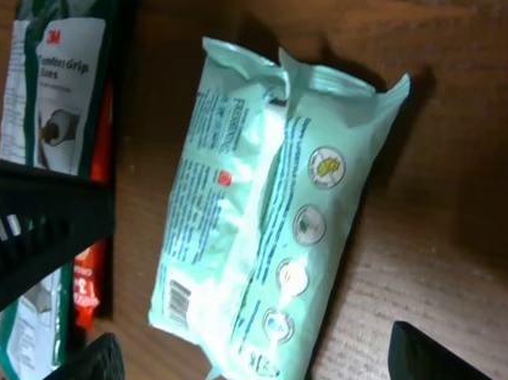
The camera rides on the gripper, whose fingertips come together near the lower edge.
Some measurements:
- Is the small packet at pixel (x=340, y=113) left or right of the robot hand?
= right
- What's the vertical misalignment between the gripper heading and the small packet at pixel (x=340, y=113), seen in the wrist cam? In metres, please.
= up: 0.049
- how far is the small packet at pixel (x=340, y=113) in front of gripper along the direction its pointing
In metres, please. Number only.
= 0.053
